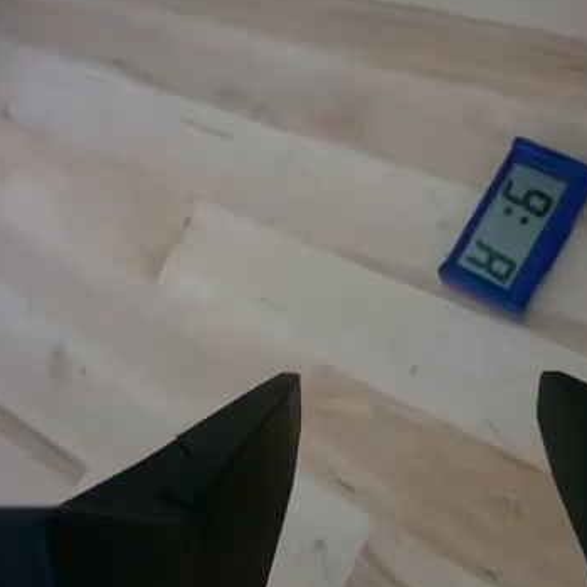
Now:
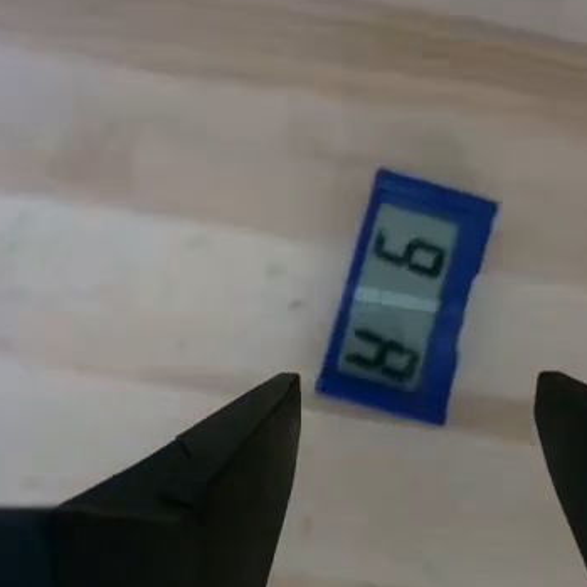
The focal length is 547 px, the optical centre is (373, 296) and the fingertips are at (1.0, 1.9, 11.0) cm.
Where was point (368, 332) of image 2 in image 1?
[484, 244]
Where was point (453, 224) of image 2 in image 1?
[563, 182]
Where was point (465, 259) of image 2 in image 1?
[566, 208]
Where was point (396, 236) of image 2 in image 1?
[520, 184]
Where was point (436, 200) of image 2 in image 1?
[553, 163]
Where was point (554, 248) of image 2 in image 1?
out of view
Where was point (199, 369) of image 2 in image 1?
[369, 254]
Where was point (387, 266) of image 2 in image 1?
[509, 204]
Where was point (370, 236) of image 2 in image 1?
[503, 182]
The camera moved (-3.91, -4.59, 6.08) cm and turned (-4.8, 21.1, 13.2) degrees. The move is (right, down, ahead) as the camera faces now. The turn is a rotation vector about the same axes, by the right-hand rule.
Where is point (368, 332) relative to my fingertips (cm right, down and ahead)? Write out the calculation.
Same point in image 1: (484, 244)
Lens distortion: small
Without the rotation = (484, 244) rotated by (4.8, -21.1, -13.2) degrees = (261, 196)
Shift in y = 196 − 332 = -136 px
Pixels from centre = 196 − 296 = -100 px
Depth = (focal length × move down − pixels from centre × move ahead) ÷ shift = (547 × (-4.59) − (-100) × 6.08) ÷ (-136) = (-2510.73 − (-608)) ÷ (-136) = -1902.73 ÷ (-136) = 14.0 cm
Right of the camera = (x − centre x) × depth ÷ focal length = (368 − 373) × 14.0 ÷ 547 = -0.1 cm
Down from the camera = (y − centre y) × depth ÷ focal length = (332 − 296) × 14.0 ÷ 547 = 0.9 cm
Offset = (right, down, depth) − fingertips = (-0.1, 0.9, 14.0) − (1.0, 1.9, 11.0) = (-1.1, -1.0, 3.0) cm
Would closing now pinch that exact spot? no
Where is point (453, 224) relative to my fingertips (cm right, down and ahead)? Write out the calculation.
Same point in image 1: (563, 182)
Lens distortion: small
Without the rotation = (563, 182) rotated by (4.8, -21.1, -13.2) degrees = (323, 123)
Shift in x = 323 − 453 = -130 px
Pixels from centre = 323 − 373 = -50 px
Depth = (focal length × move right − pixels from centre × move ahead) ÷ shift = (547 × (-3.91) − (-50) × 6.08) ÷ (-130) = (-2138.77 − (-304)) ÷ (-130) = -1834.77 ÷ (-130) = 14.1 cm
Right of the camera = (x − centre x) × depth ÷ focal length = (453 − 373) × 14.1 ÷ 547 = 2.1 cm
Down from the camera = (y − centre y) × depth ÷ focal length = (224 − 296) × 14.1 ÷ 547 = -1.9 cm
Offset = (right, down, depth) − fingertips = (2.1, -1.9, 14.1) − (1.0, 1.9, 11.0) = (1.1, -3.8, 3.1) cm
Would closing now pinch that exact spot? no
